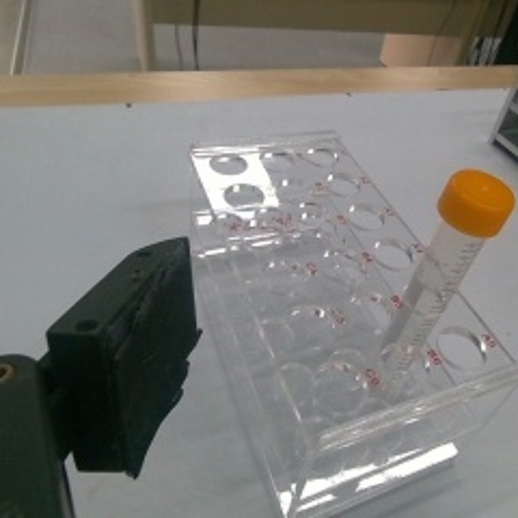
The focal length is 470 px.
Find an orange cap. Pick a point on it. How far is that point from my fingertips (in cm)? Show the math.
Where the fingertips would meet: at (360, 267), depth ≈ 11.2 cm
Orange cap: at (475, 203), depth ≈ 13.5 cm
Forward = object depth − fingertip depth = 13.5 − 11.2 = 2.3 cm
Right of the fingertips ≈ 3.5 cm
Down from the fingertips ≈ -1.8 cm
Total distance = √(forward² + right² + down²) = √(2.3² + 3.5² + (-1.8)²) = 4.6 cm
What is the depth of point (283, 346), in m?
0.15
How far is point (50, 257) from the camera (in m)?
0.25
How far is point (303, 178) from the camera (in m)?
0.22
